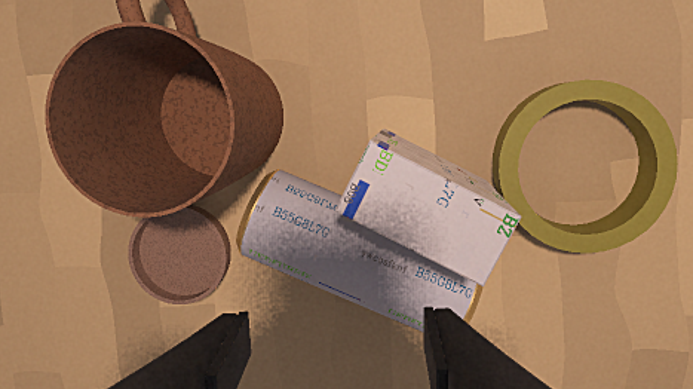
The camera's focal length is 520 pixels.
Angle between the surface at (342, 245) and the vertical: 73 deg
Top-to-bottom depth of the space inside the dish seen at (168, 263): 8mm
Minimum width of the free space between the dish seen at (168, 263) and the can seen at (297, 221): 19mm
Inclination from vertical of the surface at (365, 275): 86 deg
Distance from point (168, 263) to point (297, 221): 114mm
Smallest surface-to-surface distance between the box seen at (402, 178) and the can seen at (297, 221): 5mm
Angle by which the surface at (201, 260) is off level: 0 deg
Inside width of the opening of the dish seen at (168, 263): 57mm
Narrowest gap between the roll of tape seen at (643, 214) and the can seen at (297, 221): 28mm
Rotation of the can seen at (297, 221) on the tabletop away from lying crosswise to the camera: 22 deg
